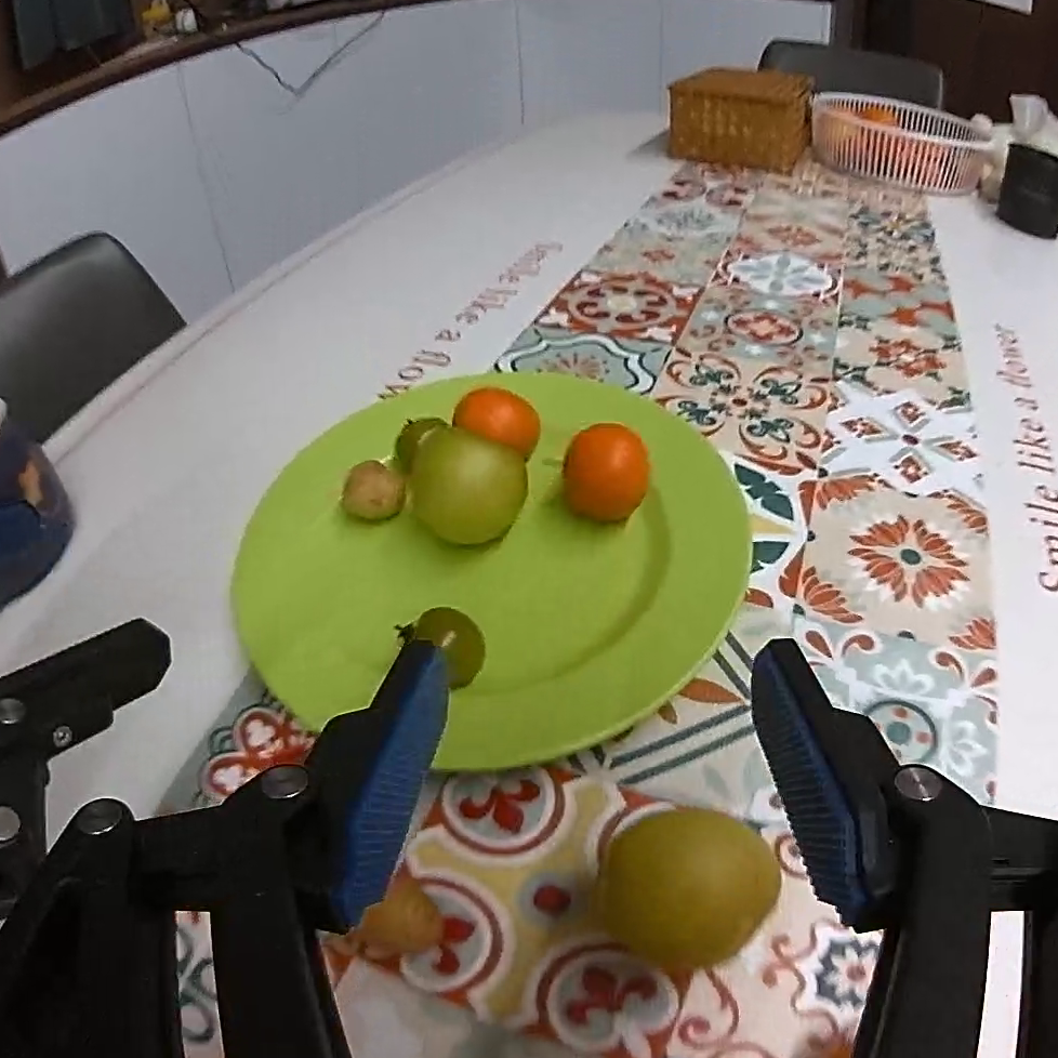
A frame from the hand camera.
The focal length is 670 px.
Plotting raw top-origin pixel (x, y) centers on a standard y-up chart, which point sits nearer the chart's top, the dark mug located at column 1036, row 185 or the orange fruit located at column 604, row 473? the orange fruit
If tape were laid horizontally from the left edge of the picture, which would it reach using less tape, the dark mug or the orange fruit located at column 604, row 473? the orange fruit
With col = 1 - int(2 * x / width), which index would the dark mug get, column 0 or column 1? column 0
Suppose the image is a map with north at the top. Is the orange fruit located at column 604, row 473 north of the dark mug? no
Making a collage where they overlap and the real depth order is kept, which of the orange fruit located at column 604, row 473 or the dark mug goes behind? the dark mug
